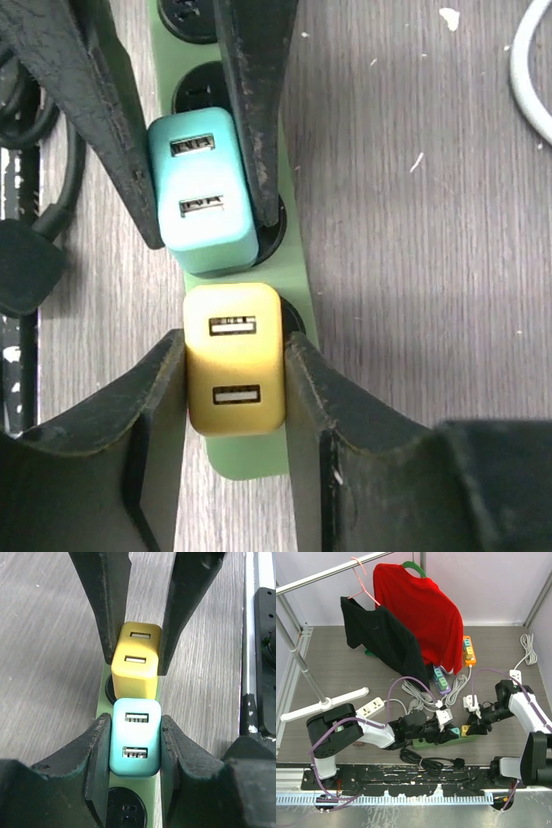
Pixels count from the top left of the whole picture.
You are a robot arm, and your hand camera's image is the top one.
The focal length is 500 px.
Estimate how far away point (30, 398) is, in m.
0.239
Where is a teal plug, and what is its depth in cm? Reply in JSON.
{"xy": [204, 195], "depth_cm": 13.6}
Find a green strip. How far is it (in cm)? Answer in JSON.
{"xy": [251, 459], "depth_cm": 16.5}
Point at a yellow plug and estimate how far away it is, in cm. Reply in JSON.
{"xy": [232, 346], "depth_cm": 12.8}
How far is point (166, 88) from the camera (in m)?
0.193
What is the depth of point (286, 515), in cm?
21.9
